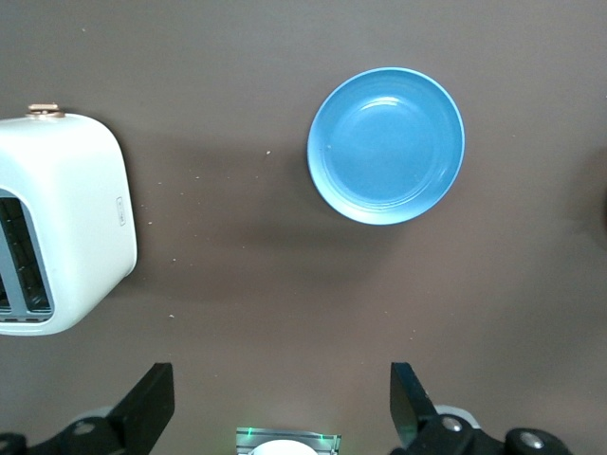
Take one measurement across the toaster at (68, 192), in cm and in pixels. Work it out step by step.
Physical size ≈ 25.0 cm
Edges: (68, 114), (68, 327)
Size in the image = 327 - 114 = 213 px
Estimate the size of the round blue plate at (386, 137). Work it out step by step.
Physical size ≈ 19.7 cm
Edges: (307, 145), (464, 145)
Size in the image = 464 - 307 = 157 px
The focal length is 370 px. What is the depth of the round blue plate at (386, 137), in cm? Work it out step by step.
Depth = focal length × physical size / size in the image = 370 × 19.7 / 157 = 46.4 cm
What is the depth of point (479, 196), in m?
0.513
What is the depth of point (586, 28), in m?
0.436
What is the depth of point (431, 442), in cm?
9.6
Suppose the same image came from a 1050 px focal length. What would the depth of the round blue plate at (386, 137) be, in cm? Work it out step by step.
Depth = focal length × physical size / size in the image = 1050 × 19.7 / 157 = 131.8 cm
